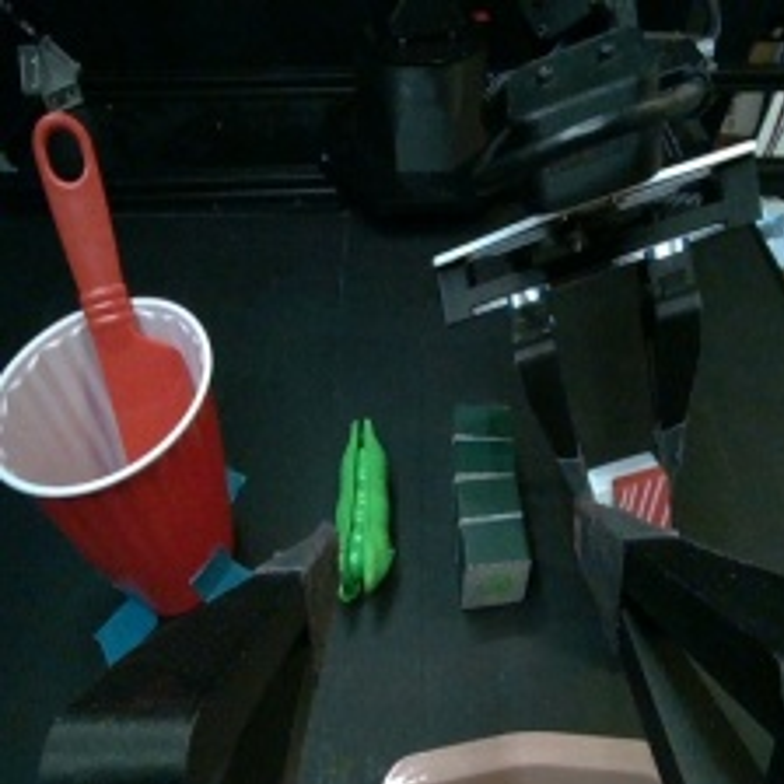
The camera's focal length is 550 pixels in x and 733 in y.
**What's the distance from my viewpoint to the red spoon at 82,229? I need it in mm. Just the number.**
265

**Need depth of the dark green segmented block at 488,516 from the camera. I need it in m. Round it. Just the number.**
0.31

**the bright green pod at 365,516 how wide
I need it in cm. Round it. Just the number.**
3

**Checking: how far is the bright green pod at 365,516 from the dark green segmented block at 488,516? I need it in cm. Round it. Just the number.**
7

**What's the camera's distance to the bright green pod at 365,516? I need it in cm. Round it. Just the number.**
32

